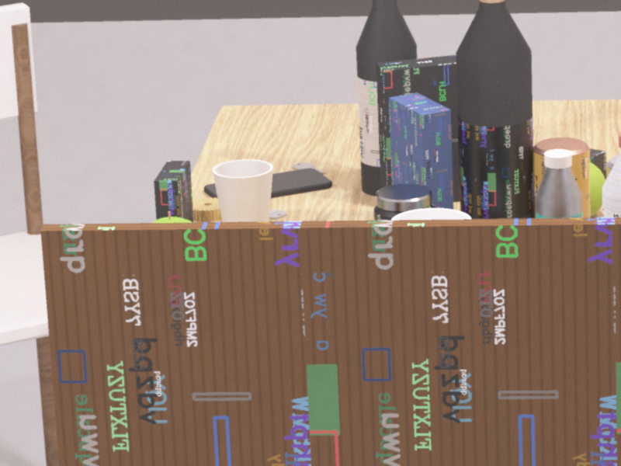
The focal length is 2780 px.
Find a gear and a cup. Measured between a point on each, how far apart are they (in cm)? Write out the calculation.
Gear: pixel (206, 210), depth ≈ 343.0 cm
Cup: pixel (244, 190), depth ≈ 331.3 cm
Offset across the image ≈ 5.3 cm
Depth offset = 343.0 − 331.3 = 11.7 cm
Distance = √(offset across the image² + depth offset²) = √(5.3² + 11.7²) = 12.8 cm
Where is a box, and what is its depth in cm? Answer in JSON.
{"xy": [174, 191], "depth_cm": 331.1}
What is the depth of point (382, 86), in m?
3.402
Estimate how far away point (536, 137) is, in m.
3.706
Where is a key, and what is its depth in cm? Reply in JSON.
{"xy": [306, 165], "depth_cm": 362.2}
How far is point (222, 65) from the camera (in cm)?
736.3
